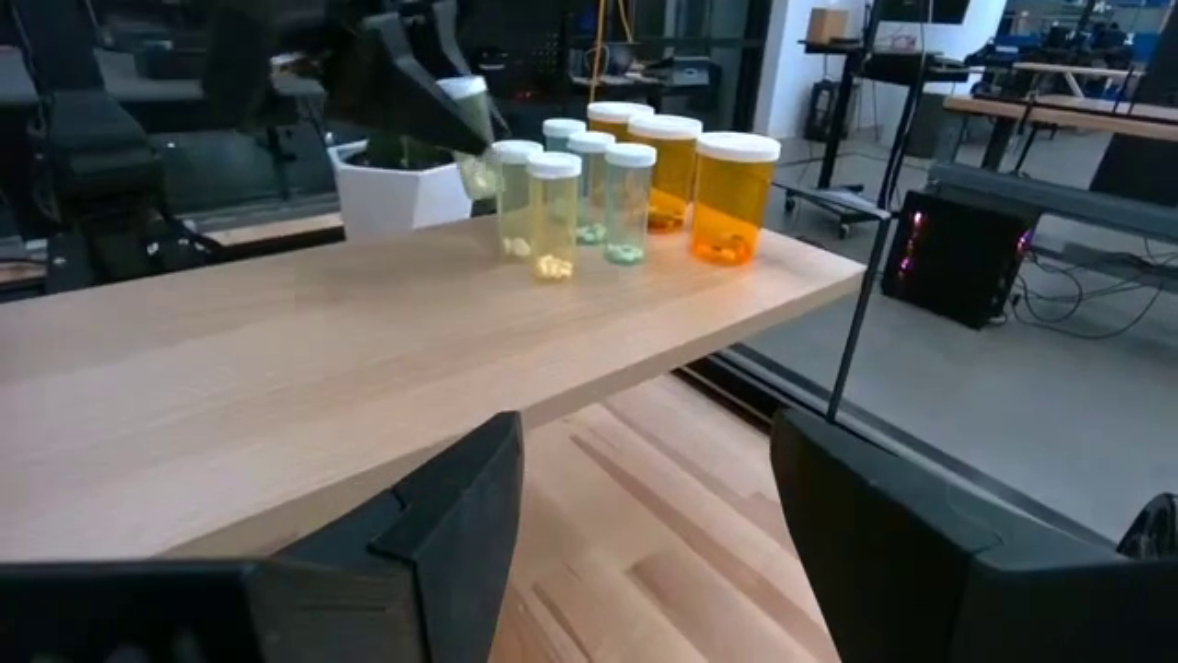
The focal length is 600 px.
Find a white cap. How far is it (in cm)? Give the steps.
Location: (729, 146)
Opposite edges: (698, 148), (779, 148)
Size in the image = 779 − 698 = 81 px
Actual size ≈ 4.4 cm
Distance = focal length × actual size ÷ size in the image = 600 × 4.4 ÷ 81 = 32.6 cm
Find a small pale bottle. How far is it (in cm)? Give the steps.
Location: (554, 166)
Opposite edges: (554, 153), (554, 280)
Size in the image = 280 − 153 = 127 px
Actual size ≈ 6.3 cm
Distance = focal length × actual size ÷ size in the image = 600 × 6.3 ÷ 127 = 29.8 cm
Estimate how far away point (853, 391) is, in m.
2.05
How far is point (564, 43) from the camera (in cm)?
251.7
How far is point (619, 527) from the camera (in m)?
0.36
